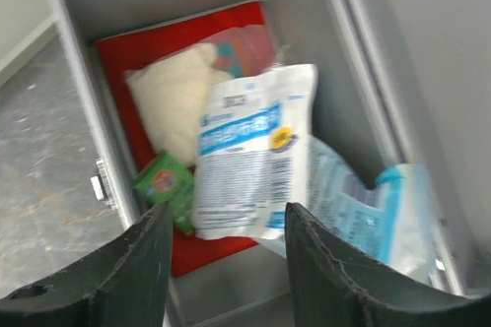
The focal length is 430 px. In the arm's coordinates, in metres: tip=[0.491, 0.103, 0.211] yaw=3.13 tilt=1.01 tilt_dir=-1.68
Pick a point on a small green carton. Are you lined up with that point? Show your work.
Small green carton: at (163, 183)
Spot straight below the gripper: (194, 212)
Error right in the picture ~ -0.022 m
Error up in the picture ~ 0.020 m
Picture right, in the arm's axes = (cos(yaw), sin(yaw)) = (cos(3.13), sin(3.13)) = (-1.000, 0.012)
Picture up, in the arm's axes = (-sin(yaw), cos(yaw)) = (-0.012, -1.000)
Move = error right * picture right + error up * picture up = -0.022 * (-1.000, 0.012) + 0.020 * (-0.012, -1.000) = (0.022, -0.020) m
New position = tip + move = (0.491, 0.103) + (0.022, -0.020) = (0.513, 0.083) m
Length of the move = sqrt(0.022**2 + (-0.020)**2) = 0.030 m
Lined up (within 0.02 m)? 0.030 >= 0.02, so no
